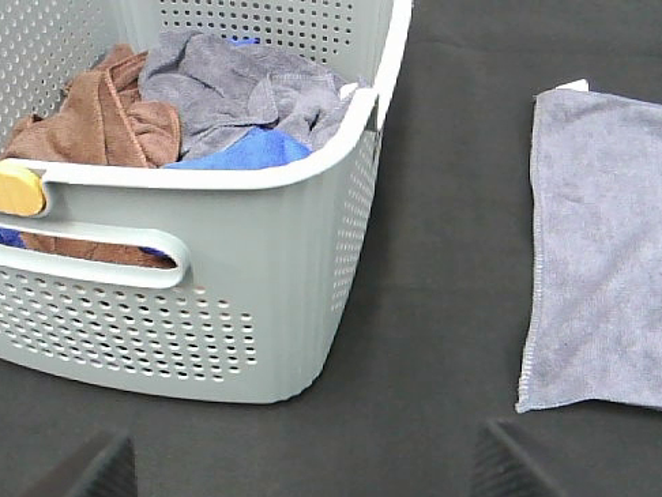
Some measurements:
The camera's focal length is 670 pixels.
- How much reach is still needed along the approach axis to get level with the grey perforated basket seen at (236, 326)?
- 0.203 metres.
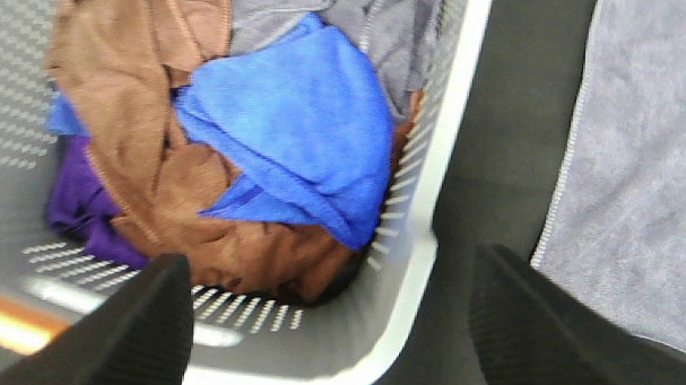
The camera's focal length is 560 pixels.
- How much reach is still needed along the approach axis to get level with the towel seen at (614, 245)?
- 0.267 metres.
